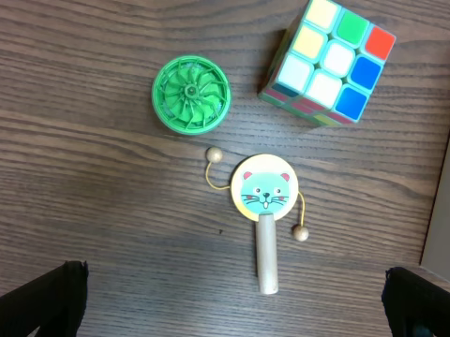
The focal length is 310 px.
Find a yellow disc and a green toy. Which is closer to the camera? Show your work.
Yellow disc: pixel (264, 186), depth ≈ 22.3 cm
Green toy: pixel (191, 95), depth ≈ 19.7 cm
Comparison: 19.7 < 22.3
Answer: green toy
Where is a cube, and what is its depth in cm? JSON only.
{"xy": [335, 48], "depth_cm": 17.3}
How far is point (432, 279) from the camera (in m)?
0.257
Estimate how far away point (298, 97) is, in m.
0.181
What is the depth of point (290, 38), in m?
0.181
